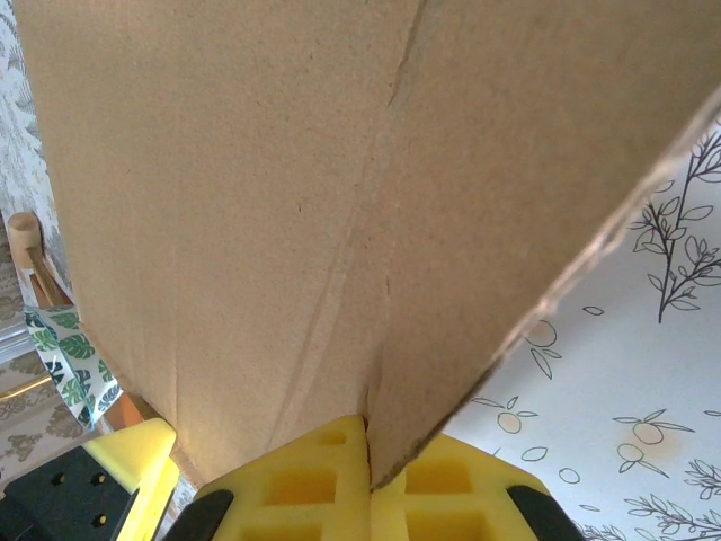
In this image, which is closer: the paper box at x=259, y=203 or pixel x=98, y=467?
the paper box at x=259, y=203
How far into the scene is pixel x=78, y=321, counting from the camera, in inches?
roughly 14.3 in
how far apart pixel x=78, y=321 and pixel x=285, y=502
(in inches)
roughly 14.5 in
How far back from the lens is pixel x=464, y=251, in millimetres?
roughly 66 mm
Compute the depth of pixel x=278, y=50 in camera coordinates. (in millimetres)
roughly 103 mm
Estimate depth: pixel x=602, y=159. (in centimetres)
roughly 5.1 cm
